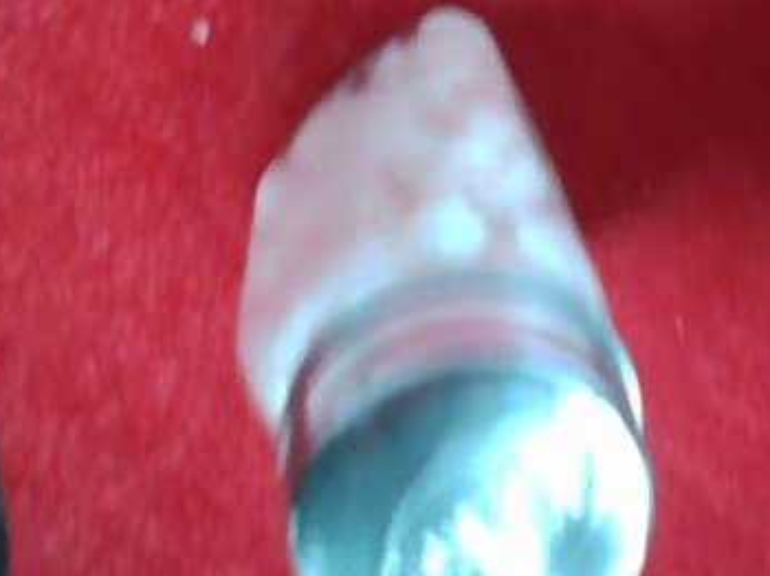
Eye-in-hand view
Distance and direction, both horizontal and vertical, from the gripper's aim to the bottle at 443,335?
left by 0.4 in and up by 0.6 in
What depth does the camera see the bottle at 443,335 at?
about 4.6 in
